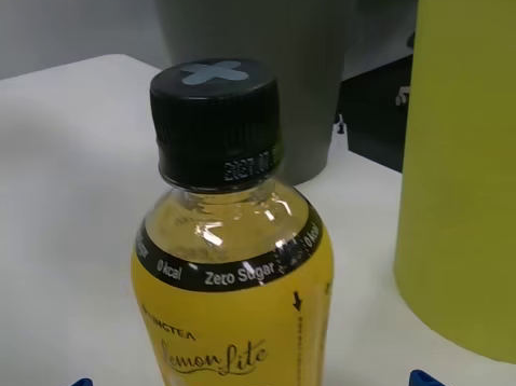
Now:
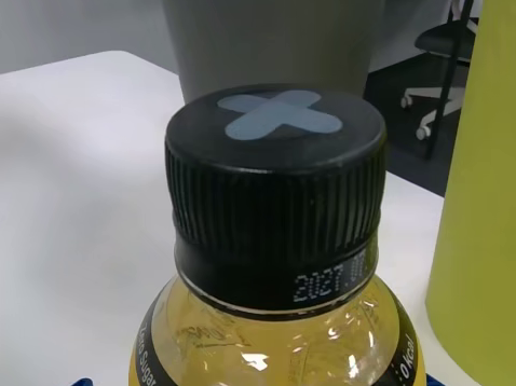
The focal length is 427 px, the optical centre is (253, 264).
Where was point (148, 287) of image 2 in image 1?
hidden
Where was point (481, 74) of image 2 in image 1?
[417, 62]
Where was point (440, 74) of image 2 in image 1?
hidden
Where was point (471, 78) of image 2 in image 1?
[412, 65]
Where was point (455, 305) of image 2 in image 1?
[412, 264]
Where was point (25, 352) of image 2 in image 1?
[39, 316]
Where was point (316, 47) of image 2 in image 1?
[291, 45]
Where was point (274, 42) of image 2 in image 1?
[253, 41]
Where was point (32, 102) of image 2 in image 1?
[37, 105]
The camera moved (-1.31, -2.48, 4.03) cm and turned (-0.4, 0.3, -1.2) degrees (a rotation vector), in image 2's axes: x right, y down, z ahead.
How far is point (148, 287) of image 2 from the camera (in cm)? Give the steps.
Same point in image 1: hidden, so can't triangulate
Depth ≈ 33.7 cm
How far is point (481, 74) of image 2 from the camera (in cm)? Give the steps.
Same point in image 1: (417, 62)
Lens distortion: small
Without the rotation = (417, 62) rotated by (0.4, -0.3, 1.2) degrees = (419, 62)
Parallax in x = 419 - 481 = -62 px
Pixels from centre = 419 - 253 = 166 px
Depth = (focal length × move right - pixels from centre × move ahead) / parallax = (427 × (-1.31) - 166 × 4.03) / (-62) = (-559.37 - 668.98) / (-62) = -1228.35 / (-62) = 19.8 cm
